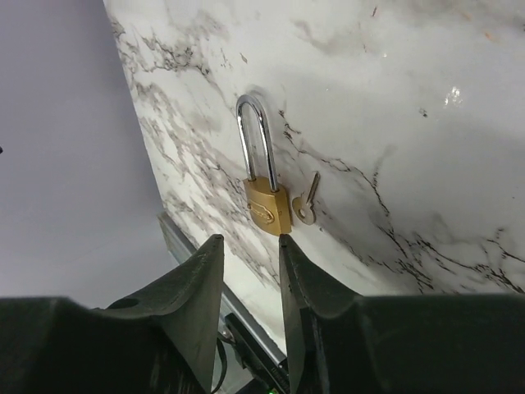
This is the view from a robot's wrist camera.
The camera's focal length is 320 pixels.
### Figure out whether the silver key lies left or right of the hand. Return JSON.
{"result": "right"}

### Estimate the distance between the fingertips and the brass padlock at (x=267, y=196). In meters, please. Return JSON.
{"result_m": 0.028}

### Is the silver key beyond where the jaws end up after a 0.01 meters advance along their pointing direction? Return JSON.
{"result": true}

